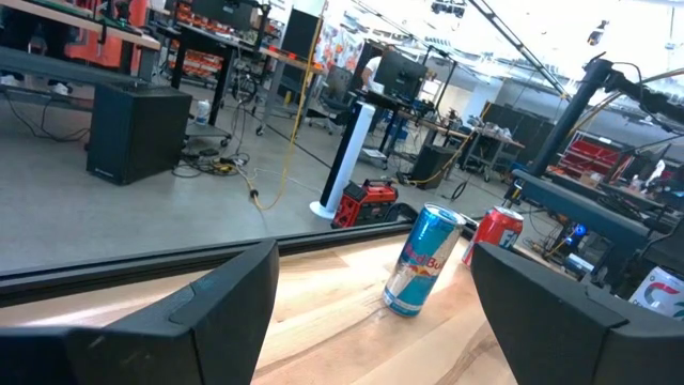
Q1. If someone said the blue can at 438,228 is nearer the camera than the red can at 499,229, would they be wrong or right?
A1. right

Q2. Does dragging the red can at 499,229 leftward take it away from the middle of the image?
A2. no

